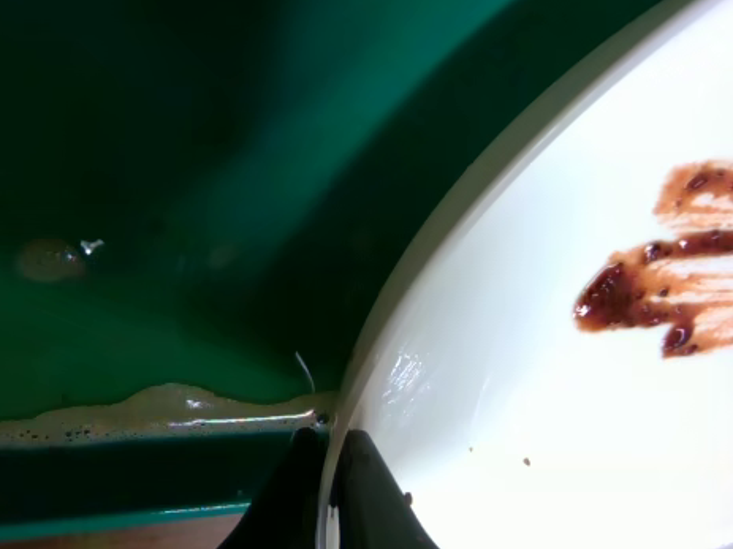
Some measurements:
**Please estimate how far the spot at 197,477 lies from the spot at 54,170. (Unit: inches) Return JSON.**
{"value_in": 2.6}

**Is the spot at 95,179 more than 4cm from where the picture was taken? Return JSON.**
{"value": true}

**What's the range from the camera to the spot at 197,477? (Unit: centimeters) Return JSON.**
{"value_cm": 10.3}

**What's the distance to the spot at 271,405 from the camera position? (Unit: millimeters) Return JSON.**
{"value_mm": 109}

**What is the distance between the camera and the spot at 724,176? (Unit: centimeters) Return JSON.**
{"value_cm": 9.6}

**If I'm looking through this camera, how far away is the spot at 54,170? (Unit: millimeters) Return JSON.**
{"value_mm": 70}

